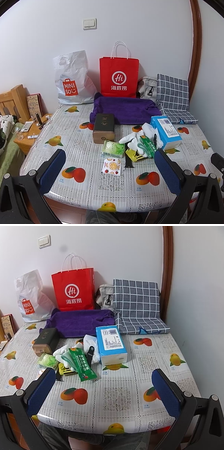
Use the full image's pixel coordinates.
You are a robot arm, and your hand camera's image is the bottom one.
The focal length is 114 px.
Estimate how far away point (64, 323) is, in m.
0.604
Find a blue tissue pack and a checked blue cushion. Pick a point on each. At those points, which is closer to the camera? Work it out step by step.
Blue tissue pack: at (111, 344), depth: about 38.3 cm
Checked blue cushion: at (136, 303), depth: about 57.8 cm
Comparison: 38.3 < 57.8
Closer: blue tissue pack
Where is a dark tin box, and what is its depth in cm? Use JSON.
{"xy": [46, 341], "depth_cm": 39.5}
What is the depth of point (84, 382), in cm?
33.2
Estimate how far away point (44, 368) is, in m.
0.371
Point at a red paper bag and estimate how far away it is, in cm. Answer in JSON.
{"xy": [73, 290], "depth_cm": 59.2}
